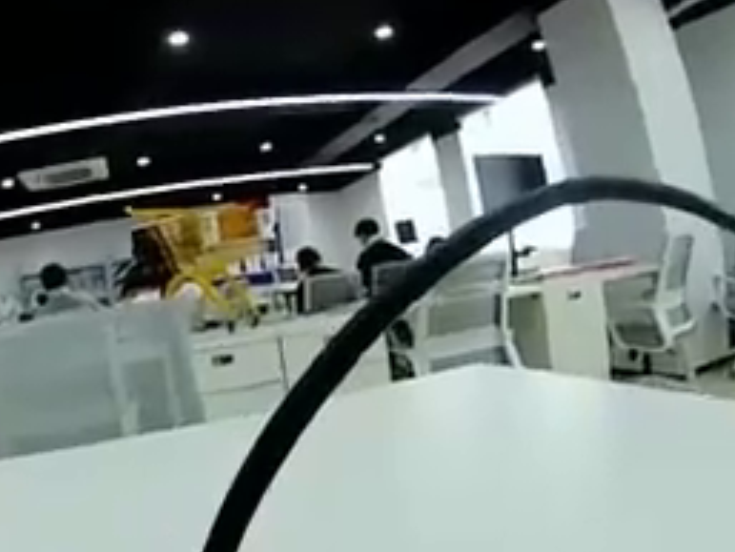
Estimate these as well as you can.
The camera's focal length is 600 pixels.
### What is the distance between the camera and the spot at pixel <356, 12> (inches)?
165.3 inches

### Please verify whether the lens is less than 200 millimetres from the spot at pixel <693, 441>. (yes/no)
no

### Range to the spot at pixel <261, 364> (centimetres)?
201.5 centimetres

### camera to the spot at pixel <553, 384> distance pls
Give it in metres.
0.653 metres

